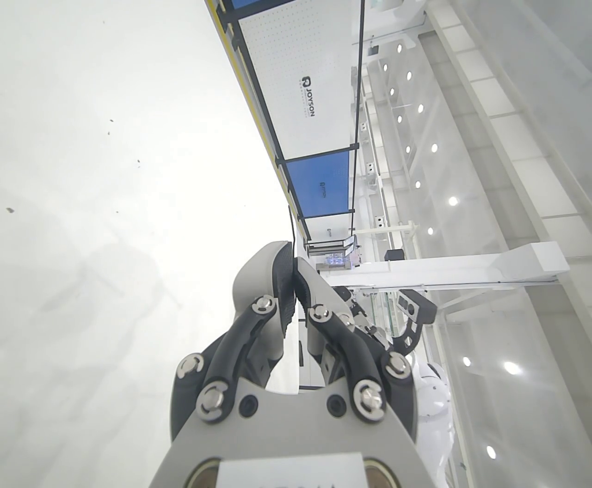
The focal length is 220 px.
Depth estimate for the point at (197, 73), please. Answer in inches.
Estimated at 10.2 in.
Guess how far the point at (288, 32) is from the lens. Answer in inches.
It's about 63.3 in away.
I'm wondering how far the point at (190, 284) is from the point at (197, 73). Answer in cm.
They're about 26.4 cm apart.
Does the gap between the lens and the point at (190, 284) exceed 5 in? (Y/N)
Y
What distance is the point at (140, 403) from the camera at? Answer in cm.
It's 15.5 cm away.
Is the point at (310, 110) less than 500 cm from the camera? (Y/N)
Y
